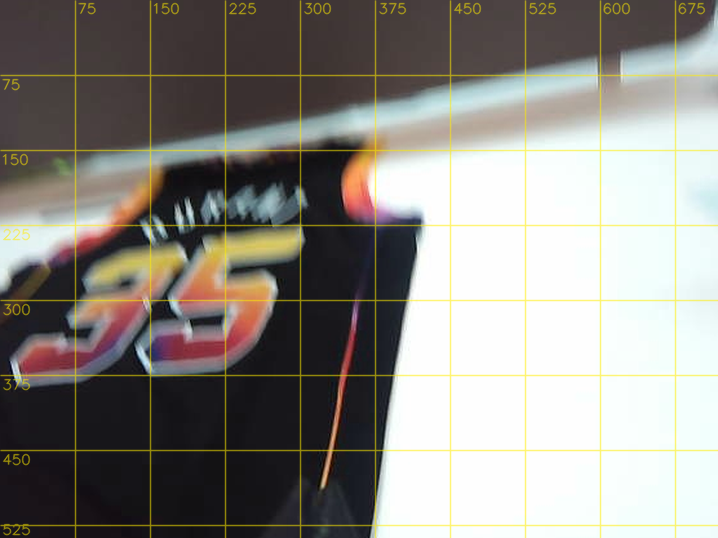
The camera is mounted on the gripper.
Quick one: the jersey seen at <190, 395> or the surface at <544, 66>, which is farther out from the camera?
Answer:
surface at <544, 66>
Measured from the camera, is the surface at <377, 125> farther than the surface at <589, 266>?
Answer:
Yep.
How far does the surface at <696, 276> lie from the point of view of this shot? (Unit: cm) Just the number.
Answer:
36.2
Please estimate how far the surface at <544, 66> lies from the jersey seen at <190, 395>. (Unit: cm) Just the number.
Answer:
50.4
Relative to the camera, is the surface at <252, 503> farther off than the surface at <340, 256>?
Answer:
Nope.
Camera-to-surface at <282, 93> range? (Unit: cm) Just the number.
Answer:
71.6
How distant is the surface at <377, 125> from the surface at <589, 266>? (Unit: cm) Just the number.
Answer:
36.8
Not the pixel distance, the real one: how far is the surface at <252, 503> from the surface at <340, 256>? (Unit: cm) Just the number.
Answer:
22.3
